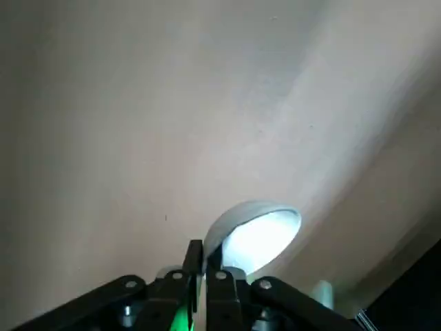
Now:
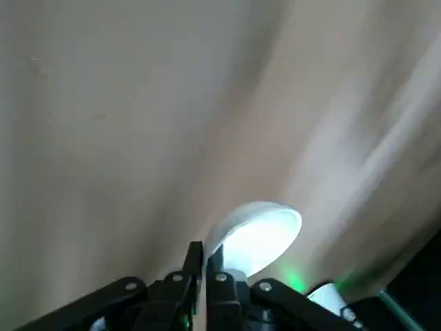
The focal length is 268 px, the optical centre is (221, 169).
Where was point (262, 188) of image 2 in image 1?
[157, 157]
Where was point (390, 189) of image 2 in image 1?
[367, 190]
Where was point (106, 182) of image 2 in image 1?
out of view
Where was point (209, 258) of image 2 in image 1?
on the gripper
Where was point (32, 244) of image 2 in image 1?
out of view
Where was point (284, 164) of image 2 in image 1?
[191, 121]
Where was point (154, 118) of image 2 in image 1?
out of view
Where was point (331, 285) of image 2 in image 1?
hidden
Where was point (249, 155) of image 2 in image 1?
[118, 91]
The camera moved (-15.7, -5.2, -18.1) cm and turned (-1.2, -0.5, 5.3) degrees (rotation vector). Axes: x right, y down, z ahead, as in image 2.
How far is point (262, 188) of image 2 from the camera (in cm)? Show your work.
Match in image 1: (157, 157)
Lens distortion: small
Without the rotation = (157, 157) rotated by (1.2, 0.5, -5.3) degrees = (158, 157)
Parallax in x = 158 − 262 = -104 px
Pixels from centre = 158 − 221 = -63 px
Depth = (focal length × move right − pixels from centre × move ahead) / parallax = (268 × (-15.7) − (-63) × (-18.1)) / (-104) = (-4207.6 − 1140.3) / (-104) = -5347.9 / (-104) = 51.4 cm
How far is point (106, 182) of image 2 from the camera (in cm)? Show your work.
Match in image 1: out of view, so can't triangulate
Estimated depth ≈ 36.5 cm
